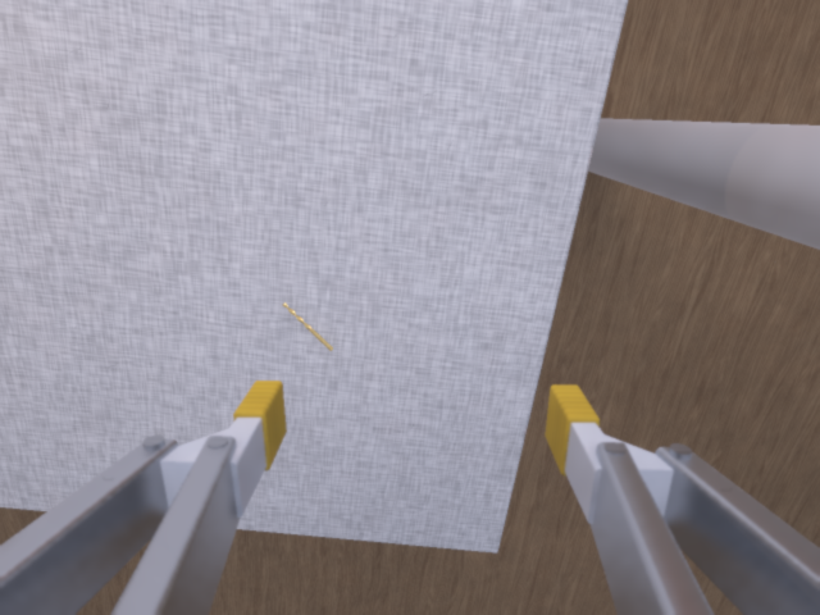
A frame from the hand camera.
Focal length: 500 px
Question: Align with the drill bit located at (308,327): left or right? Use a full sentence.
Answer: The drill bit located at (308,327) lies to the gripper's left.

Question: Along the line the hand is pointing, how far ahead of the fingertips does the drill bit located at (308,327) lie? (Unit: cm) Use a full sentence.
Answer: Along the gripper's pointing direction, the drill bit located at (308,327) lies ahead of the fingertips by 22.9 cm.

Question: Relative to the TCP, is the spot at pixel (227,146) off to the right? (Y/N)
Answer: N.

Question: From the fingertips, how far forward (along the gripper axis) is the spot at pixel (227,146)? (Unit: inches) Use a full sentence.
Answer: Projected onto the approach axis, the distance from the fingertips to the spot at pixel (227,146) comes to 8.9 in.

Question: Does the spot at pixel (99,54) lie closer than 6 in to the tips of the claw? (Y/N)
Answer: N.

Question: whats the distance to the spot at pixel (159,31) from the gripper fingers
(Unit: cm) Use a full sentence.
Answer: The distance from the fingertips to the spot at pixel (159,31) is 31.1 cm.

